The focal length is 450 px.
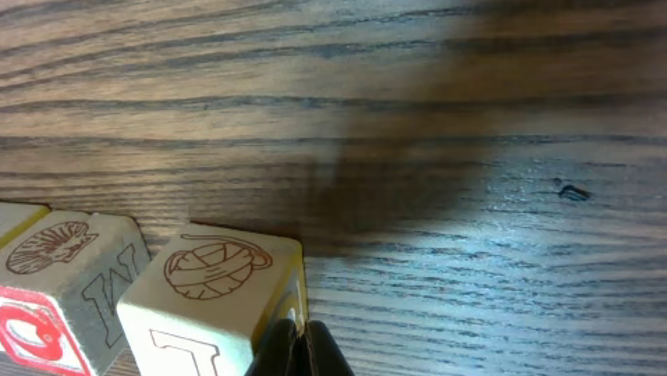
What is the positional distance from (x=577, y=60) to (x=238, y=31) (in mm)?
57

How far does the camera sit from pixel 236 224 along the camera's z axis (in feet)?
0.356

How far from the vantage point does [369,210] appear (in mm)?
96

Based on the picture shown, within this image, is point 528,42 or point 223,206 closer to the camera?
point 528,42

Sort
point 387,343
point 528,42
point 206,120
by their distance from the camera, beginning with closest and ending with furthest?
point 528,42 < point 206,120 < point 387,343

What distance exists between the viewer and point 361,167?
3.59 inches

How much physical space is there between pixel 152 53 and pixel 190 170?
27mm

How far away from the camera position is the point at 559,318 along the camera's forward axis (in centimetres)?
9.8

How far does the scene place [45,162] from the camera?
0.115 meters

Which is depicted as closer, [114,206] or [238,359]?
[238,359]

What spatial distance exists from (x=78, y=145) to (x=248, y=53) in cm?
5.6

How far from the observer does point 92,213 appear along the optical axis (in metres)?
0.120

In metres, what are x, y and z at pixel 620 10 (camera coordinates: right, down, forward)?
(0.041, -0.025, 0.067)

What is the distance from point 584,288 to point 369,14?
67 mm

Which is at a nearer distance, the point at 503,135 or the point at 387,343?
the point at 503,135

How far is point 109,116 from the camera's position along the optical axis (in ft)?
0.330

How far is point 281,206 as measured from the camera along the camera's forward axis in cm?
10.2

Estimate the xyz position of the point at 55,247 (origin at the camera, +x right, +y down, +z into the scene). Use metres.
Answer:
(-0.069, 0.015, 0.107)

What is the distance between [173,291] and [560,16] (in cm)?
8.4

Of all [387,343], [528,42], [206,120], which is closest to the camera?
[528,42]

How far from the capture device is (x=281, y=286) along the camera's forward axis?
9.3 centimetres

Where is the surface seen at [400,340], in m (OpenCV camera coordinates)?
(0.016, 0.038, 0.114)
